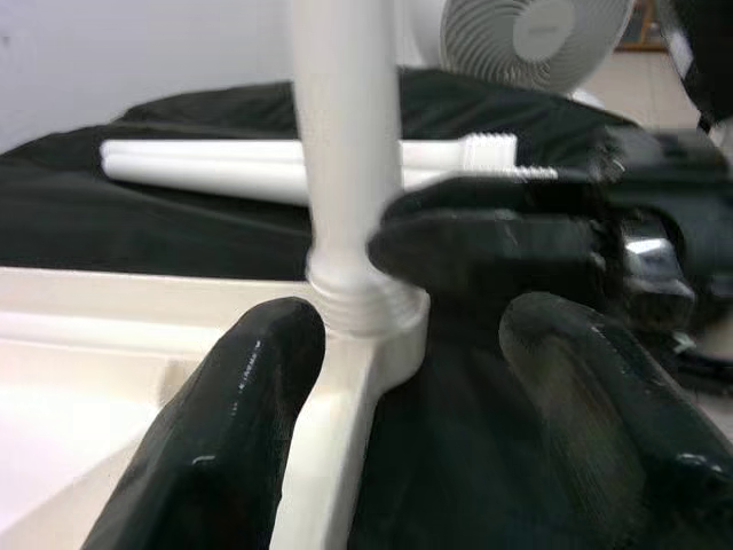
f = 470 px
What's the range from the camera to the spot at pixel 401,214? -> 164 mm.
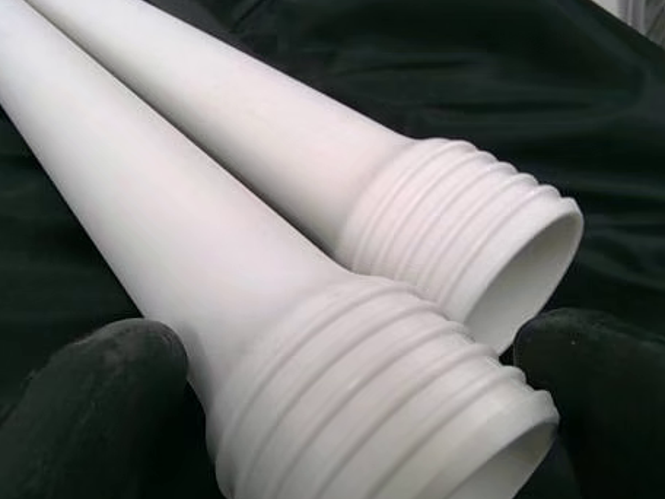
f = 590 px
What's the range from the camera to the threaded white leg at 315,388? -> 74 mm.
